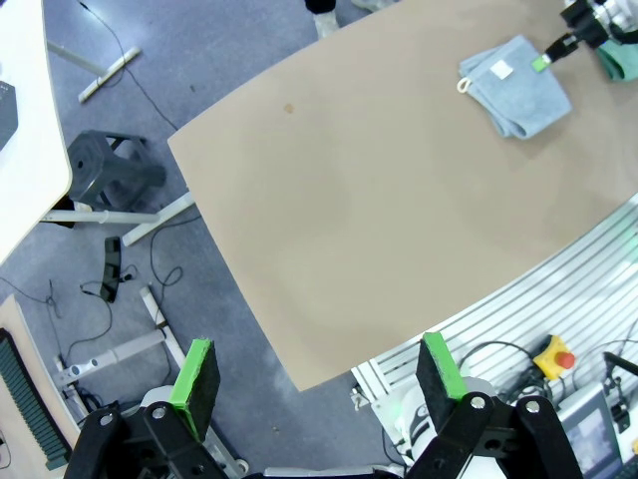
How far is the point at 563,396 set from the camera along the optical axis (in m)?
0.715

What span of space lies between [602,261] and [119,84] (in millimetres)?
2338

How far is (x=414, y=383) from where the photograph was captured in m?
0.775

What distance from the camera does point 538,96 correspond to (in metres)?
0.561

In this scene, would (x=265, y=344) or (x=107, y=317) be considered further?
(x=107, y=317)

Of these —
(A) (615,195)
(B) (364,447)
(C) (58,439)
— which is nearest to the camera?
(A) (615,195)

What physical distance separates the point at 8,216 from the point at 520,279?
143.4 cm

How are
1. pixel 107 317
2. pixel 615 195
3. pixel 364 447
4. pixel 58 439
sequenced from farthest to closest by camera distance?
1. pixel 107 317
2. pixel 364 447
3. pixel 58 439
4. pixel 615 195

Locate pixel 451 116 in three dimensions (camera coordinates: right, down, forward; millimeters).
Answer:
(249, -243, 620)

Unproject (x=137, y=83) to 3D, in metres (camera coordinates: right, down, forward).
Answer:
(-1.015, -0.907, 1.708)

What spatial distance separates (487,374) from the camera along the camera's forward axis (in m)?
0.748

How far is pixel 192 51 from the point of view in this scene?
1.644 m

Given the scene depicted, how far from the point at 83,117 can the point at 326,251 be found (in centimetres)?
199.8

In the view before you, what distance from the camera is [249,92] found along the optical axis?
0.682 meters

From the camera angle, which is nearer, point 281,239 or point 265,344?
point 281,239

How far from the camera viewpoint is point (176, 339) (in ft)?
5.580

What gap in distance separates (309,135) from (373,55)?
0.209 meters

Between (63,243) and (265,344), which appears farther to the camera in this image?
(63,243)

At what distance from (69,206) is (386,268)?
1.748 metres

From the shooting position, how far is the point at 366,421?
5.155 ft

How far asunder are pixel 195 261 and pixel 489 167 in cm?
141.5

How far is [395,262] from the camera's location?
2.114ft

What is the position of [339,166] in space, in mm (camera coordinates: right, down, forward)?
(39, -146, 656)
